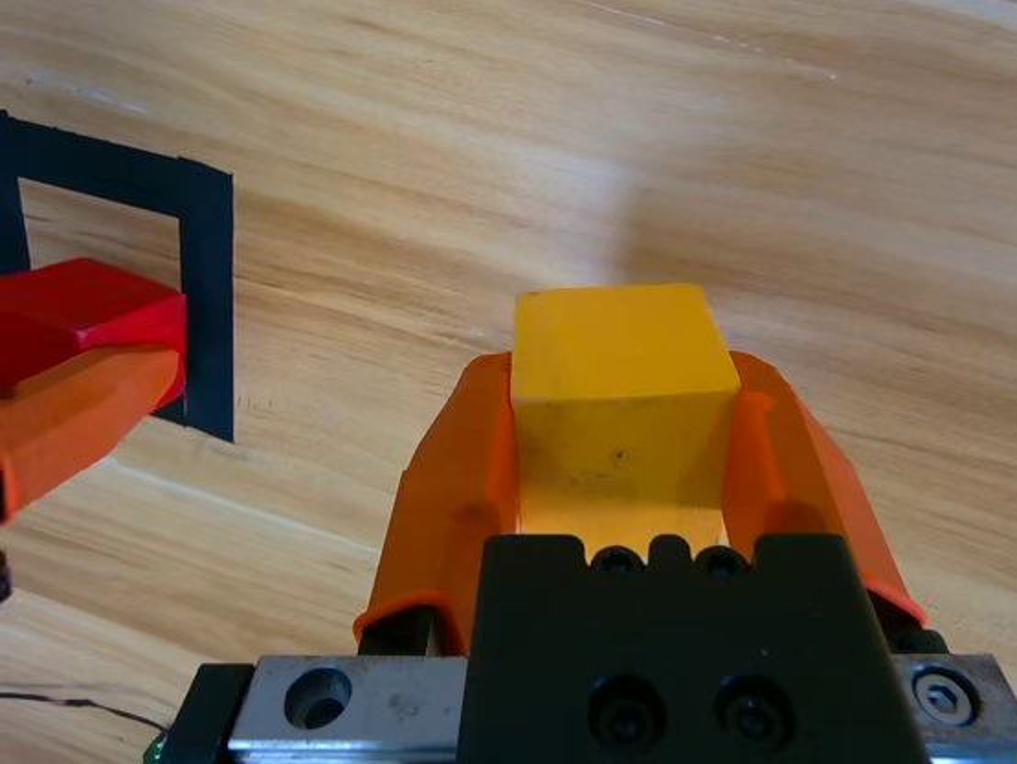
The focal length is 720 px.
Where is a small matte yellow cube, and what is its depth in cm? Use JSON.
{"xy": [621, 379], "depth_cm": 12.9}
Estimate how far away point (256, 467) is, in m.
0.268
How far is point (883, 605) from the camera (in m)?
0.090
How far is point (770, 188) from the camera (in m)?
0.191
